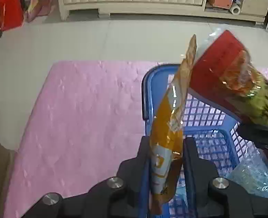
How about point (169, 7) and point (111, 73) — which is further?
point (169, 7)

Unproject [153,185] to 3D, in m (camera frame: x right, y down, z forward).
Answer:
(0.008, 0.037, 0.097)

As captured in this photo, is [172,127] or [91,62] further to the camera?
[91,62]

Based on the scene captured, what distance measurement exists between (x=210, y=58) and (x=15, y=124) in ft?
3.120

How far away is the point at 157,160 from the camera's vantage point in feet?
0.317

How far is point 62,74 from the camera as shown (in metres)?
0.439

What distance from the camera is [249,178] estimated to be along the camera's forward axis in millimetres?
221

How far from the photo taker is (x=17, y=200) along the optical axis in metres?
0.266

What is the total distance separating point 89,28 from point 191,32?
0.694m

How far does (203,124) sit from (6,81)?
1.111 m

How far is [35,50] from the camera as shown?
1.199 meters

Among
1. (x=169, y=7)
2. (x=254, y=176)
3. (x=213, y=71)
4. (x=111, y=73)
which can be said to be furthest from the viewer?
(x=169, y=7)

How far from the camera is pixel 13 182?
0.284 metres

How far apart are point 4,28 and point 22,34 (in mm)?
217

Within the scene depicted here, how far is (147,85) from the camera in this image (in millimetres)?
245

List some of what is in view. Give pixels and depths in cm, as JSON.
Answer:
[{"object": "flat orange foil snack pouch", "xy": [168, 131], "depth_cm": 9.6}]

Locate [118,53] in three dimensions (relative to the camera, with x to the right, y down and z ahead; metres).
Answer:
(-0.093, -0.309, 1.161)

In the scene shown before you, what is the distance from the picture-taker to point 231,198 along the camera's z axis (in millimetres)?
65
